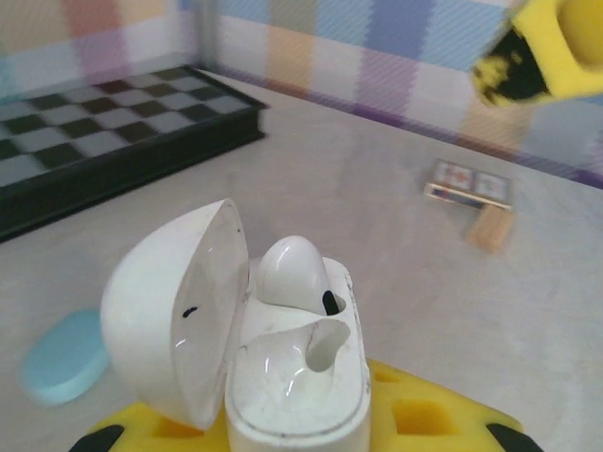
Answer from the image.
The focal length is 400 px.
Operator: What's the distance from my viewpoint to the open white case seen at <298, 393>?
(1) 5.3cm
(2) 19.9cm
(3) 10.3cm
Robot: (1) 5.3cm
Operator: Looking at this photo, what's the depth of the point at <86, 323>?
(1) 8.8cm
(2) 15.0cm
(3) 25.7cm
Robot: (3) 25.7cm
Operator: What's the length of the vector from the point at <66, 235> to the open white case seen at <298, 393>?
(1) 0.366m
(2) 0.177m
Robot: (1) 0.366m
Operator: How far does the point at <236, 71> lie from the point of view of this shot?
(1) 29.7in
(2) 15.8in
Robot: (1) 29.7in
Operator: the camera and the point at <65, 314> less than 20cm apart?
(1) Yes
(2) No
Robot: (2) No
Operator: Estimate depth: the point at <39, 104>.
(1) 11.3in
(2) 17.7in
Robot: (2) 17.7in
